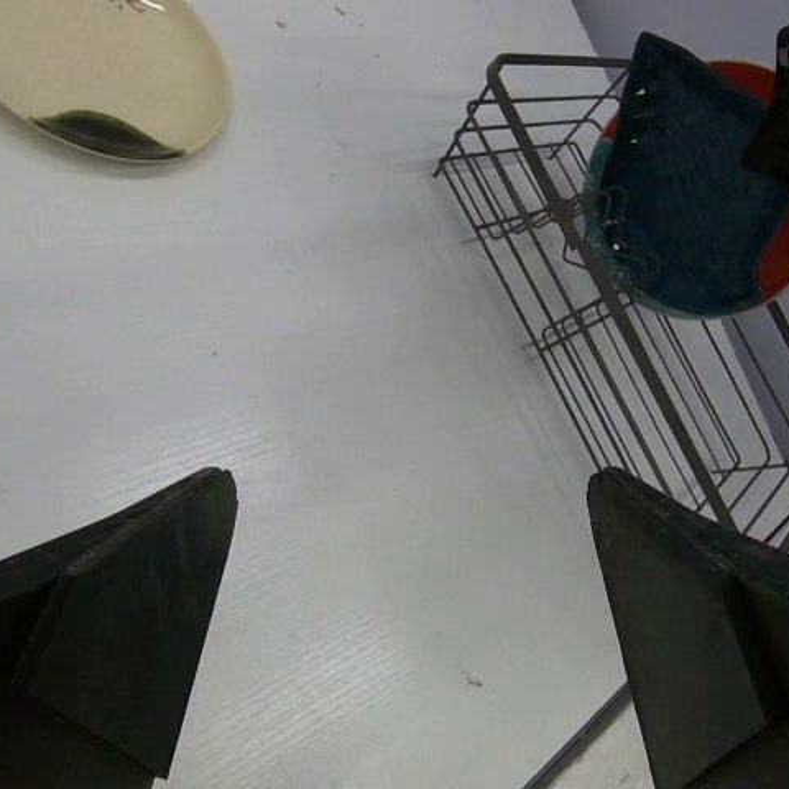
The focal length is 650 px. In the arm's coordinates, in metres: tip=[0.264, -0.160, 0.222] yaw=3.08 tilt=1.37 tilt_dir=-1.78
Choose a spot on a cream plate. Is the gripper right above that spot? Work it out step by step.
Cream plate: at (124, 81)
Going straight down, the gripper lands at: (168, 591)
Gap right in the image ≈ -0.075 m
Gap up in the image ≈ 0.285 m
Image right, in the arm's axes = (cos(yaw), sin(yaw)) = (cos(3.08), sin(3.08)) = (-0.998, 0.062)
Image up, in the arm's axes = (-sin(yaw), cos(yaw)) = (-0.062, -0.998)
Move = gap right · image right + gap up · image up = -0.075 · (-0.998, 0.062) + 0.285 · (-0.062, -0.998) = (0.057, -0.289) m
Goal = tip + move = (0.264, -0.160) + (0.057, -0.289) = (0.321, -0.449) m
Length of the move = √(0.057² + (-0.289)²) = 0.295 m
Lined up (within 0.02 m)? 0.295 ≥ 0.02, so no
